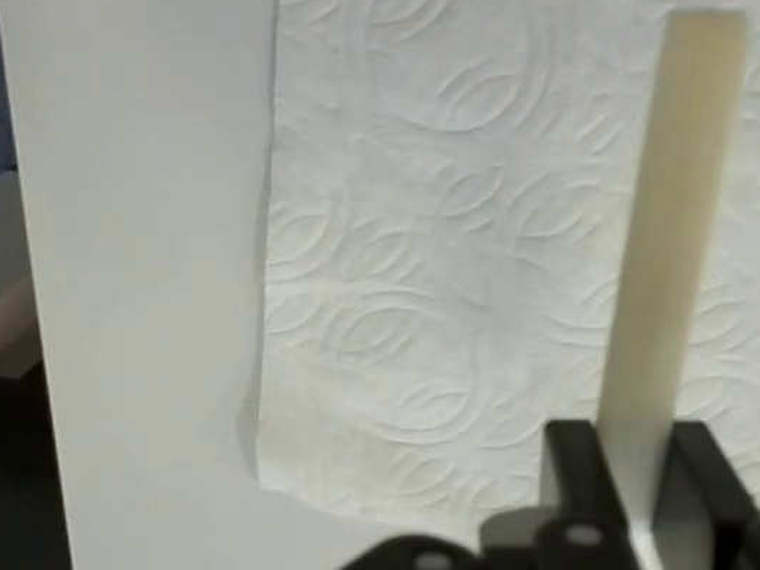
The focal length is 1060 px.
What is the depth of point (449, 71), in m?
0.29
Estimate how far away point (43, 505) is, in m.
0.72
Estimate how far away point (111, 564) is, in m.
0.42
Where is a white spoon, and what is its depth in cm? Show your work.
Position in the image: (677, 241)
Opposite edges: (623, 258), (703, 273)
Size in pixels = √((703 - 623)² + (273 - 258)²) = 81 px
Actual size ≈ 1.2 cm
Depth = focal length × actual size / size in pixels = 1060 × 1.2 / 81 = 15.7 cm
